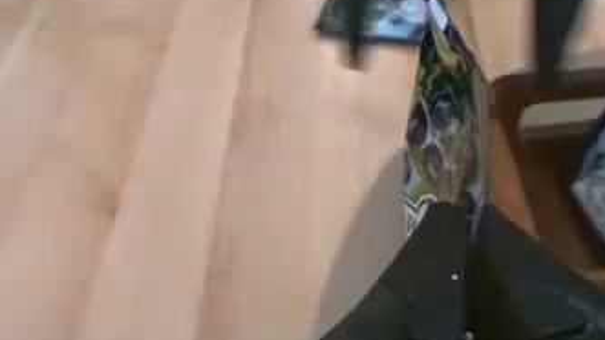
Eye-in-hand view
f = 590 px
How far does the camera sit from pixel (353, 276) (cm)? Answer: Roughly 26 cm from the viewpoint.
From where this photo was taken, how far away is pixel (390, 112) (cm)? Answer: 31 cm or so.
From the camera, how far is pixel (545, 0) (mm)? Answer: Approximately 123 mm.
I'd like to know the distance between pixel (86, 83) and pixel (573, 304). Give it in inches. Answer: It comes to 13 in.
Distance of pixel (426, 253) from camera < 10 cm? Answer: yep
